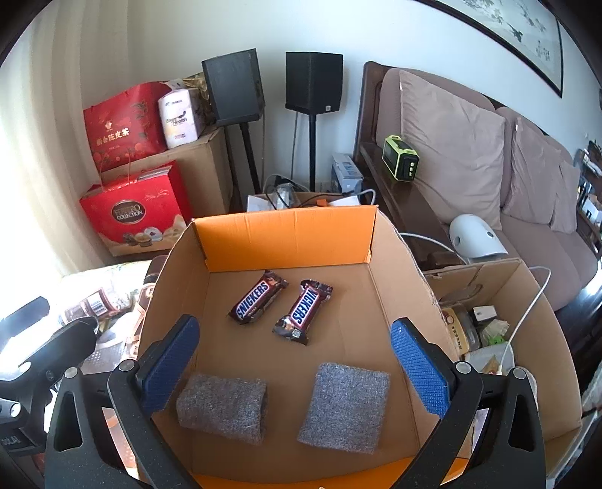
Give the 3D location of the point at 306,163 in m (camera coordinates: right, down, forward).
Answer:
(0.045, -0.365, 0.937)

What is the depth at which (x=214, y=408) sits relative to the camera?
6.07 inches

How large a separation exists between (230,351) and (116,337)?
0.15 m

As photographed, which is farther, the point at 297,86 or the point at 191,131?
the point at 297,86

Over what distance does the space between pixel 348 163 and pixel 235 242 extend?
71.1 centimetres

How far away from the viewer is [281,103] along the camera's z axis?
75.5 cm

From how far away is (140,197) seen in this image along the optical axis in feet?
1.58

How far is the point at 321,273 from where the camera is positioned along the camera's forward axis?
1.040 feet

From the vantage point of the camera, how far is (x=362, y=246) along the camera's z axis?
12.10 inches

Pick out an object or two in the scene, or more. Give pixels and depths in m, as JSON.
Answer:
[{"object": "open cardboard box", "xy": [286, 233], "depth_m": 0.287}, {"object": "beige sofa", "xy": [470, 151], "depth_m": 0.595}]

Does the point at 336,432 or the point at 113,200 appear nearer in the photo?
the point at 336,432

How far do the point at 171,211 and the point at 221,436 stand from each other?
529 millimetres

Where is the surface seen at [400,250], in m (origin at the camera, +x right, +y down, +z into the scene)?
(0.114, 0.001, 0.232)

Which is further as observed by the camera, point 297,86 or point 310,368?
point 297,86

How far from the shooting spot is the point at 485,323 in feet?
0.83

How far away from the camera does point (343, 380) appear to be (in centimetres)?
18.8

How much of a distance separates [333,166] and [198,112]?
597 millimetres

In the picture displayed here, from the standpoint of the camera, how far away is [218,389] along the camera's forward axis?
0.18 metres
